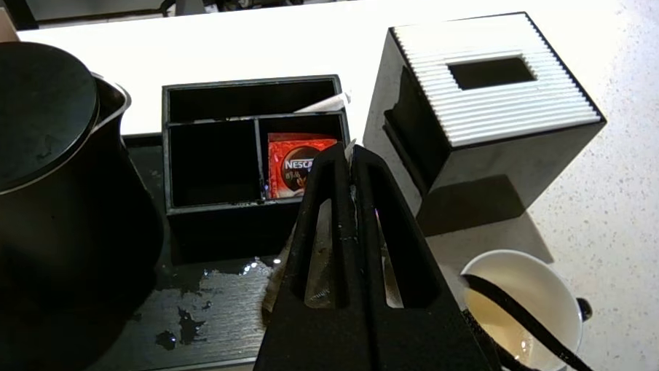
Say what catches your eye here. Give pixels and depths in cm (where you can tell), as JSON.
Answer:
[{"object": "black tray", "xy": [60, 369], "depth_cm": 36.2}, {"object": "kettle", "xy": [17, 165], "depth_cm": 25.5}, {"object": "cup", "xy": [526, 303], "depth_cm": 36.8}, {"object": "tea bag", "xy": [318, 260]}, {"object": "red packet", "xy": [294, 165], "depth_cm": 43.5}]

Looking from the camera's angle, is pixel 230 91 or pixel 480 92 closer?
pixel 480 92

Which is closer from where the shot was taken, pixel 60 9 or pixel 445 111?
pixel 445 111

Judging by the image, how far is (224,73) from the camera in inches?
21.70

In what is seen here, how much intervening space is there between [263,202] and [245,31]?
0.293 metres

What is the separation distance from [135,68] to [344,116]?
0.275m

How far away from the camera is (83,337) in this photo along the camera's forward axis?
1.234 feet

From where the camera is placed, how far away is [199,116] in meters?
0.444

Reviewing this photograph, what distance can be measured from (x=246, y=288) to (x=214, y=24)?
354 mm

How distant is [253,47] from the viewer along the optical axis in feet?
1.898

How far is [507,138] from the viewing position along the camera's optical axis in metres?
0.349

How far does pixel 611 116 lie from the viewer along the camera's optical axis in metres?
0.590

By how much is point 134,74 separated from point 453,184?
14.98 inches

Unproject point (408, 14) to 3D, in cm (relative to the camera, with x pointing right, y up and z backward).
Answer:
(10.7, 23.2, -64.6)

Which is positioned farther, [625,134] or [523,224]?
[625,134]

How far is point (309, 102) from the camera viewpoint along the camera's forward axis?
1.497 feet

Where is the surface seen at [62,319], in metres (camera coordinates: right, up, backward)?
(-0.221, -0.111, -0.380)

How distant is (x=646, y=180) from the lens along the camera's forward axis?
541 millimetres
